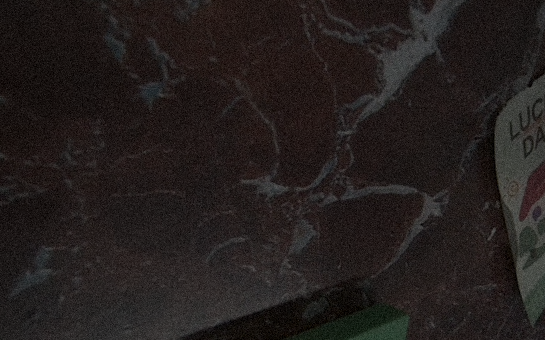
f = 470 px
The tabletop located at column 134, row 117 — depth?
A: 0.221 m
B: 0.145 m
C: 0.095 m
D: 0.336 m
B

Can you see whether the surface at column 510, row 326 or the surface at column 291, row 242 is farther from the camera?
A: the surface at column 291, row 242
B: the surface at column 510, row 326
B

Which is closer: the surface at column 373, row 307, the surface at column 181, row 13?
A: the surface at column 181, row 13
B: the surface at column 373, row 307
A

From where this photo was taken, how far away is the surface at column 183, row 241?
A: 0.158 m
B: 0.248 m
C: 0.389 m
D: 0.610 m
A

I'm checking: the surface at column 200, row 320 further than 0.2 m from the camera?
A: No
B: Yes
A

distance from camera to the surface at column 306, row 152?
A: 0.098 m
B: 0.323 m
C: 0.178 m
C

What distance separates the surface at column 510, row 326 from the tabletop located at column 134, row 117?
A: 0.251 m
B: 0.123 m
A

